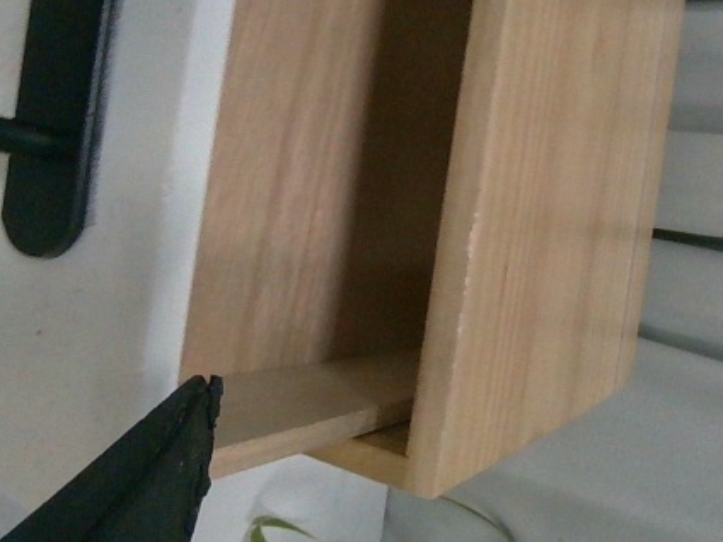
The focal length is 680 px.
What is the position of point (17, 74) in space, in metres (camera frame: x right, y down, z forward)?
(-0.074, -0.043, 0.148)

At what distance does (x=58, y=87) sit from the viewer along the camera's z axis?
5.46 inches

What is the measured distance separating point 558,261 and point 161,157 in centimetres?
18.1

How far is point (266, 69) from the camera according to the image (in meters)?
0.232

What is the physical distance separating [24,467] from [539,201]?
17.3 cm

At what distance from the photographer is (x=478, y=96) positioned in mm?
197

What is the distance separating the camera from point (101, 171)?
0.137 m

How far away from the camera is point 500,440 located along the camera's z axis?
24.0 cm

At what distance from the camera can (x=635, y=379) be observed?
46.9 centimetres

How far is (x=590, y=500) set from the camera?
19.30 inches

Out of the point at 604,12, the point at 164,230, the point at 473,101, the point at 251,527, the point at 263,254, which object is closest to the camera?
the point at 164,230

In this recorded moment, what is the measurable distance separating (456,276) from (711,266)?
0.307 m

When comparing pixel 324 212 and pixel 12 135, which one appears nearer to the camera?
pixel 12 135

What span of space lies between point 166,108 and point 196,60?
0.011 meters

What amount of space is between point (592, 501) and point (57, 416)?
436 mm

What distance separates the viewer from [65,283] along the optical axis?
14.4cm

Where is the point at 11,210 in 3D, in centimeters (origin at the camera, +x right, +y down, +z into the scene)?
(-7.5, -1.3, 15.1)

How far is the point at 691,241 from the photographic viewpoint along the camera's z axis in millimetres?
446

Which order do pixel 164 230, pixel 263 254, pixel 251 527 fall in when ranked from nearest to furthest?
pixel 164 230
pixel 263 254
pixel 251 527

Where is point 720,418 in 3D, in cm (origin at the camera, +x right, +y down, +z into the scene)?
(23.5, 9.7, 43.3)

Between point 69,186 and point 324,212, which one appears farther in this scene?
point 324,212

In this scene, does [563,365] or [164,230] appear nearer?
[164,230]

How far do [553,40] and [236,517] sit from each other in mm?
363
